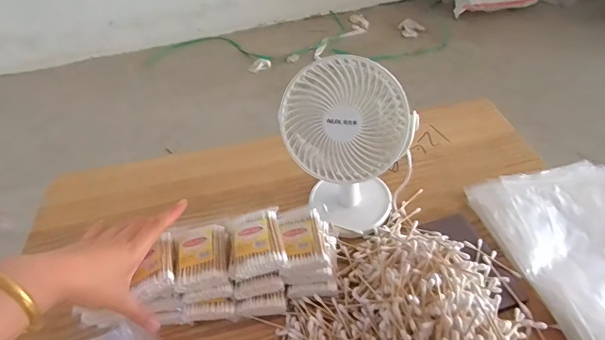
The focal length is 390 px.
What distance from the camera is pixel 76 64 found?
1.99 meters

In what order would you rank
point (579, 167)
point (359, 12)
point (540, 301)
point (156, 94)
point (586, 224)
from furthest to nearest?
point (359, 12)
point (156, 94)
point (579, 167)
point (586, 224)
point (540, 301)

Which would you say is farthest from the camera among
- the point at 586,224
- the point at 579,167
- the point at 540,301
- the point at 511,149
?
the point at 511,149

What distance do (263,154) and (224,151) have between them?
0.08m

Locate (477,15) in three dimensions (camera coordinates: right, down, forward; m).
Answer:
(0.868, -0.765, 1.928)

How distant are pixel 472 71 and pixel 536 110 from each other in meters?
0.34

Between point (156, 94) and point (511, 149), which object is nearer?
point (511, 149)

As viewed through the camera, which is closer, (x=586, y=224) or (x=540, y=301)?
(x=540, y=301)

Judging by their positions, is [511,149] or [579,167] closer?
[579,167]

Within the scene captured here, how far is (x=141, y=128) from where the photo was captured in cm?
162.1

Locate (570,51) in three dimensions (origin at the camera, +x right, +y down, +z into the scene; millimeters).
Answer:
(1178, -522, 1710)

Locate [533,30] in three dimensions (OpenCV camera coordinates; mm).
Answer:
(1086, -656, 1828)

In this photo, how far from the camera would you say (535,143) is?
1286 mm

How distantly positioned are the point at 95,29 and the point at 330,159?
1889mm

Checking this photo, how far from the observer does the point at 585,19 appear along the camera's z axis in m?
1.91

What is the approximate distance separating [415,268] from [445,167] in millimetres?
248

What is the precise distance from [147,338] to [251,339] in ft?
0.38

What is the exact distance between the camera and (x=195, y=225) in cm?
47.6

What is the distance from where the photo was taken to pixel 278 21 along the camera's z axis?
200.8 centimetres

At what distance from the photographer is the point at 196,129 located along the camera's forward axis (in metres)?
1.56

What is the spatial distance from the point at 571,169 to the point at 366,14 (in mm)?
1694

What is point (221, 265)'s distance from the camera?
430mm

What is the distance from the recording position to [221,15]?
1963 mm
